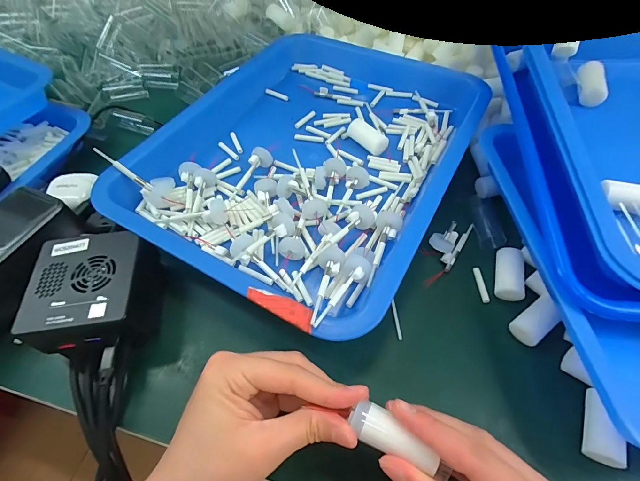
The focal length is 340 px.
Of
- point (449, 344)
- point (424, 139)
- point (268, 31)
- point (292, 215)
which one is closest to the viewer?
point (449, 344)

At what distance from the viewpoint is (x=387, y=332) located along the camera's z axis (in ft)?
0.847

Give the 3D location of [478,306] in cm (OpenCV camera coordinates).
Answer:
(12.7, 5.3, 27.0)

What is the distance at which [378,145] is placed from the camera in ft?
1.089

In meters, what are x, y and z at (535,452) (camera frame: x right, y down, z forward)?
(0.135, 0.132, 0.209)

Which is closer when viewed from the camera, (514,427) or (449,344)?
(514,427)

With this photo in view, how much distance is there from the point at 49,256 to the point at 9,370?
3.83 inches

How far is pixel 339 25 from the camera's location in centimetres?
48.3

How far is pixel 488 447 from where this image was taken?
6.34 inches

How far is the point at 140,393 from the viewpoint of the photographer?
24.4 cm

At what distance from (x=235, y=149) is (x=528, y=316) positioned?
0.988 feet

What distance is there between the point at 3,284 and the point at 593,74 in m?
0.526

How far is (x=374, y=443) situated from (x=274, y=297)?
0.103 metres

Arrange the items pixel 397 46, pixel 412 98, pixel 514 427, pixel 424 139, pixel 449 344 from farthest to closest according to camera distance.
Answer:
1. pixel 397 46
2. pixel 412 98
3. pixel 424 139
4. pixel 449 344
5. pixel 514 427

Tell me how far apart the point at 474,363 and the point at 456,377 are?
0.71 inches

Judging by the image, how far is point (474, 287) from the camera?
10.98 inches

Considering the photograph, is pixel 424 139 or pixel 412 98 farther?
pixel 412 98

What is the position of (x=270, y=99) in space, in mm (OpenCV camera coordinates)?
(-58, -164, 399)

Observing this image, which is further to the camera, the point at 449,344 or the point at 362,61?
the point at 362,61

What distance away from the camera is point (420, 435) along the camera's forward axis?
164 mm

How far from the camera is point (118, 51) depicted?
48.2 cm

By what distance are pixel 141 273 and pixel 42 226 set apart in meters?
0.083

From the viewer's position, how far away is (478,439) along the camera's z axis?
16.3 centimetres
